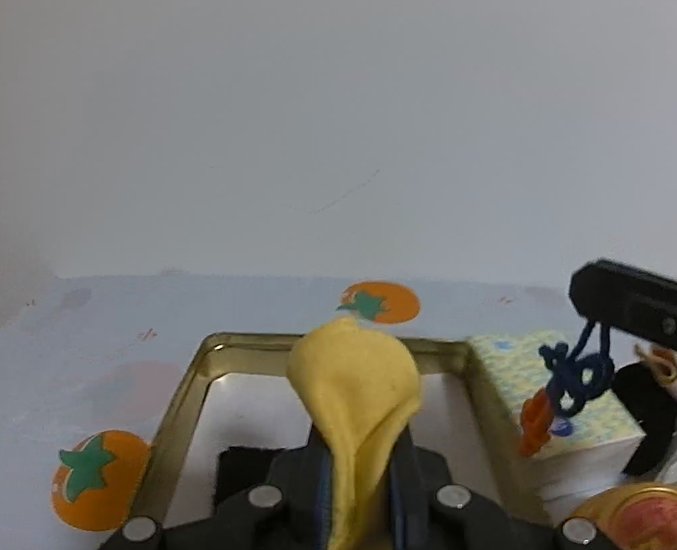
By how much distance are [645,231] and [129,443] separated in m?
0.640

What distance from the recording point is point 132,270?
1.551ft

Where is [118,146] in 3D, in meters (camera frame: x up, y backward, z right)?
(0.151, -0.408, -0.250)

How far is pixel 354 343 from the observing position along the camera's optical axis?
12.6cm

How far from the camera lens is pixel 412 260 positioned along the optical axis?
0.479m

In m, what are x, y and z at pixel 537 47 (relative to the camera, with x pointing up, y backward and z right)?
(0.258, -0.368, 0.212)

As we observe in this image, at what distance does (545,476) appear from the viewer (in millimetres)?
182

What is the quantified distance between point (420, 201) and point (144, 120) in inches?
12.66

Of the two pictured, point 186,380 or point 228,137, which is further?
point 228,137

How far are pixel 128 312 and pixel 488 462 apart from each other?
1.179ft

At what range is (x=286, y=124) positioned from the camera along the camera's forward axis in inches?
16.14

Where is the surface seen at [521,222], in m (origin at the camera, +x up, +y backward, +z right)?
(0.067, -0.460, 0.218)

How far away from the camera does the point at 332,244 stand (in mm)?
468

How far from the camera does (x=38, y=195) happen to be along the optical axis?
0.422 metres

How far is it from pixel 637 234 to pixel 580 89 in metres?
0.224

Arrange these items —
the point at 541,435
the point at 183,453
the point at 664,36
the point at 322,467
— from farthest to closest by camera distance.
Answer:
the point at 664,36
the point at 183,453
the point at 541,435
the point at 322,467

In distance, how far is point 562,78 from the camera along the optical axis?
15.05 inches

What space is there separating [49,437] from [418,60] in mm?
464

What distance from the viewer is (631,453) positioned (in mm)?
187

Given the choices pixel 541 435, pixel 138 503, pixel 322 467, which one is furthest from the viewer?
pixel 541 435

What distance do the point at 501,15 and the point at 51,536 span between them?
0.573 meters

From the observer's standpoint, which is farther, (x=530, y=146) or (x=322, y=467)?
(x=530, y=146)

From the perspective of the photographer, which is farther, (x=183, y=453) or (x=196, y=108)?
(x=196, y=108)
